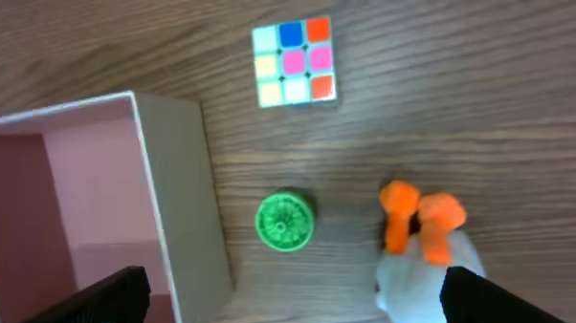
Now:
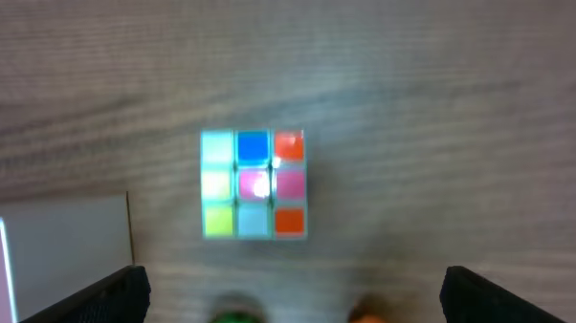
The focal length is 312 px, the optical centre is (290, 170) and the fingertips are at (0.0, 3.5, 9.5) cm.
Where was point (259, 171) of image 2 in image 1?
[297, 50]
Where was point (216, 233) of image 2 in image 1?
[269, 103]
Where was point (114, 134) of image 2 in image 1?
[187, 56]
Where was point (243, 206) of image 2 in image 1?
[287, 79]
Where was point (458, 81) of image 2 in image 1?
out of view
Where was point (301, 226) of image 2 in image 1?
[331, 90]
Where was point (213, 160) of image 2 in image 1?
[263, 47]
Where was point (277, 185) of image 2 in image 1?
[311, 60]
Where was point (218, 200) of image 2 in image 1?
[268, 77]
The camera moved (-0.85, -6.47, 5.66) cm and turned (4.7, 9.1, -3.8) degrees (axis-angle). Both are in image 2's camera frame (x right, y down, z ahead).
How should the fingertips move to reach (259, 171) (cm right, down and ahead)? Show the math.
Match in image 1: (297, 50)
Lens distortion: small
With the camera's turn undone = (297, 50) rotated by (-4.7, -9.1, 3.8) degrees = (255, 77)
Shift in y = 77 - 171 = -94 px
Pixels from centre = 77 - 170 = -93 px
Depth = (focal length · move down - pixels from centre · move ahead) / shift = (312 · (-6.47) - (-93) · 5.66) / (-94) = (-2018.64 - (-526.38)) / (-94) = -1492.26 / (-94) = 15.9 cm
Right of the camera = (x - centre x) · depth / focal length = (259 - 290) · 15.9 / 312 = -1.6 cm
Down from the camera = (y - centre y) · depth / focal length = (171 - 170) · 15.9 / 312 = 0.1 cm
From the fingertips = (right, down, depth) - fingertips = (-1.6, 0.1, 15.9) - (0.0, 3.5, 9.5) = (-1.6, -3.4, 6.4) cm
Would closing now pinch that exact spot? no
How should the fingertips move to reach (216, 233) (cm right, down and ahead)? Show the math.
Match in image 1: (269, 103)
Lens distortion: small
With the camera's turn undone = (269, 103) rotated by (-4.7, -9.1, 3.8) degrees = (223, 125)
Shift in y = 125 - 233 = -108 px
Pixels from centre = 125 - 170 = -45 px
Depth = (focal length · move down - pixels from centre · move ahead) / shift = (312 · (-6.47) - (-45) · 5.66) / (-108) = (-2018.64 - (-254.7)) / (-108) = -1763.94 / (-108) = 16.3 cm
Right of the camera = (x - centre x) · depth / focal length = (216 - 290) · 16.3 / 312 = -3.9 cm
Down from the camera = (y - centre y) · depth / focal length = (233 - 170) · 16.3 / 312 = 3.3 cm
From the fingertips = (right, down, depth) - fingertips = (-3.9, 3.3, 16.3) - (0.0, 3.5, 9.5) = (-3.9, -0.2, 6.8) cm
Would closing now pinch that exact spot? no
